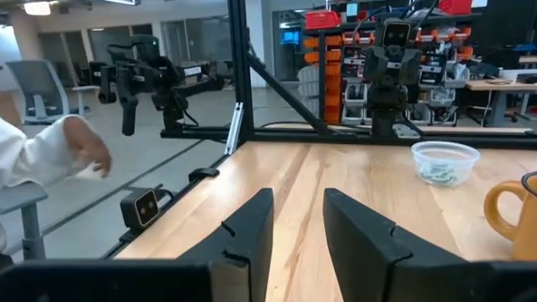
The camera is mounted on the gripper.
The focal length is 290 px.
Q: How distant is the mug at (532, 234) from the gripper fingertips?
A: The gap is 12.6 in.
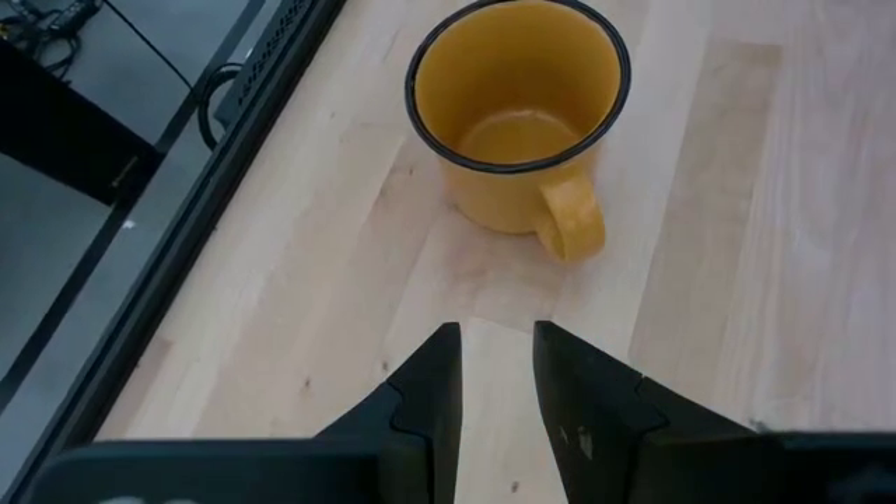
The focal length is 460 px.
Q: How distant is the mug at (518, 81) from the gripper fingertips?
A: The gap is 9.1 in.
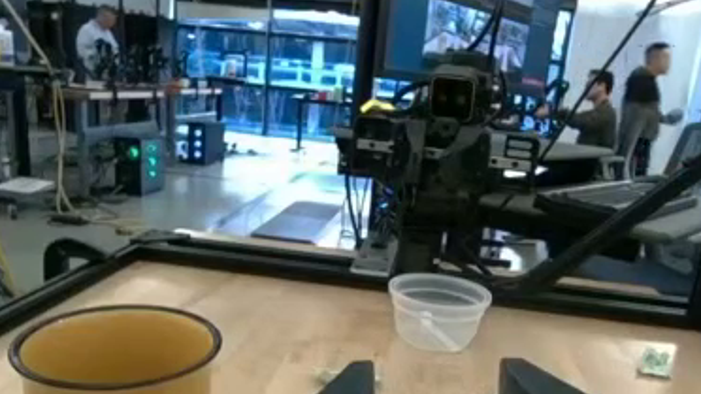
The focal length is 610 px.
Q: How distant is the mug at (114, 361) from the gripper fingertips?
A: The gap is 13.4 in.
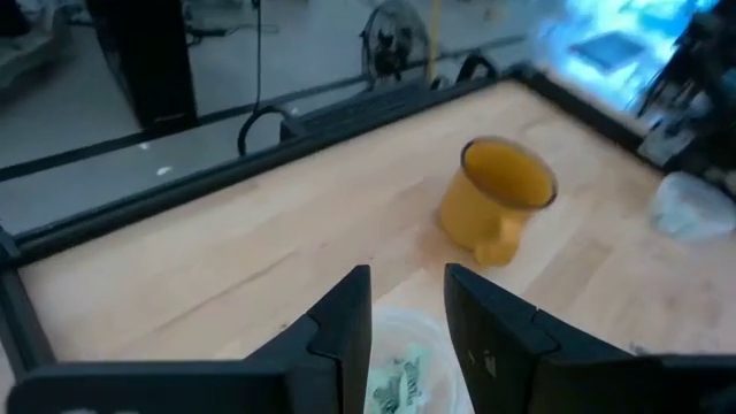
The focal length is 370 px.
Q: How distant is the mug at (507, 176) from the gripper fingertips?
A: The gap is 15.6 in.
